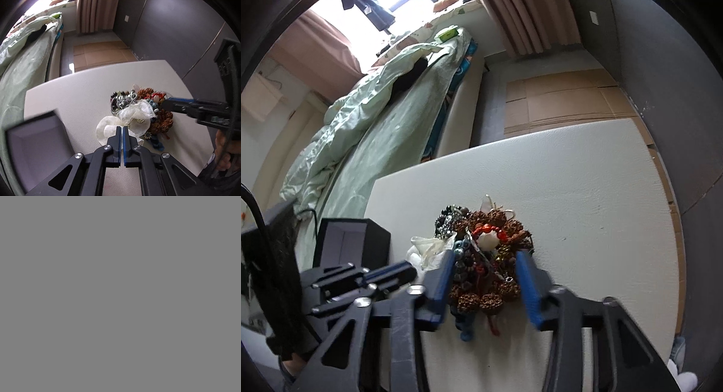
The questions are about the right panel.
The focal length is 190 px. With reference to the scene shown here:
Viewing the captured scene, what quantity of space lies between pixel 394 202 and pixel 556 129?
0.807 feet

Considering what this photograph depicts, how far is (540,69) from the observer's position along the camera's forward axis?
0.949 metres

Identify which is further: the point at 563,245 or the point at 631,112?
the point at 631,112

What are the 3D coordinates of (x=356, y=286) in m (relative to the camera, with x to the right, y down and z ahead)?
(-0.127, 0.078, 0.139)

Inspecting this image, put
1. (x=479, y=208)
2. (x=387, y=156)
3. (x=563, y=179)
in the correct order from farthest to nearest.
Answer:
(x=387, y=156)
(x=479, y=208)
(x=563, y=179)

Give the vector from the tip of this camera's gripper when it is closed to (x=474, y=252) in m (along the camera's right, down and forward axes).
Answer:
(-0.009, -0.001, 0.011)

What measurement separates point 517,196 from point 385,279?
14.5 cm

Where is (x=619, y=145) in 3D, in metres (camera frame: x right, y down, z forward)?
(0.134, -0.062, 0.141)

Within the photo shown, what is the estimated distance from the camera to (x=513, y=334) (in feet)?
0.411

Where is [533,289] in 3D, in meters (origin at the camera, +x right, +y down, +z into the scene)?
(0.023, 0.038, 0.079)

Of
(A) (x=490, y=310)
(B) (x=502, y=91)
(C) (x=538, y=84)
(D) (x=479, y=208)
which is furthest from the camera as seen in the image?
(B) (x=502, y=91)

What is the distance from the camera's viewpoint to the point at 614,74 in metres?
0.628

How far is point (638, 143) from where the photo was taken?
0.429 feet

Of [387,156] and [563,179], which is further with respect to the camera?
[387,156]

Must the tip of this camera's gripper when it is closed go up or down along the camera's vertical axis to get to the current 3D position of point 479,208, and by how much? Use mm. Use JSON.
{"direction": "up", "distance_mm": 35}

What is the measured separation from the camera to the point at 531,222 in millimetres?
159

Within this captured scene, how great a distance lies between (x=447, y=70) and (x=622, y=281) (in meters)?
0.865

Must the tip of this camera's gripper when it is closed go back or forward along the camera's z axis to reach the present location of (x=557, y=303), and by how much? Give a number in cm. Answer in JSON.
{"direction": "back", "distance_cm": 6.1}

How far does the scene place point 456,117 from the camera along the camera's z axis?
2.168 ft

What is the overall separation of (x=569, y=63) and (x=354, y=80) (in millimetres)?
1887

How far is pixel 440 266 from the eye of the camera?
0.101 m

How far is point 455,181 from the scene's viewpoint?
0.726 ft

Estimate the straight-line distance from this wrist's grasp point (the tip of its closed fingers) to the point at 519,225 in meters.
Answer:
0.038

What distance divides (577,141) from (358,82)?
6.104 feet

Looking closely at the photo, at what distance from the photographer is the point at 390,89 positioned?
0.500m

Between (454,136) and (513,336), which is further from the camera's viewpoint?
(454,136)

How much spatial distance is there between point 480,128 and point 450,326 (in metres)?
0.935
